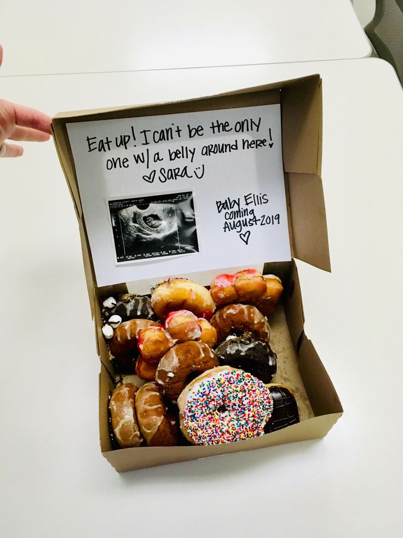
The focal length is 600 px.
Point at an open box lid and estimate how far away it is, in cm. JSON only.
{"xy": [227, 109], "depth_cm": 74.1}
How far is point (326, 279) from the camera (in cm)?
90.2
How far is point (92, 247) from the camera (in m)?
0.78
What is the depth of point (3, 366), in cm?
82.3
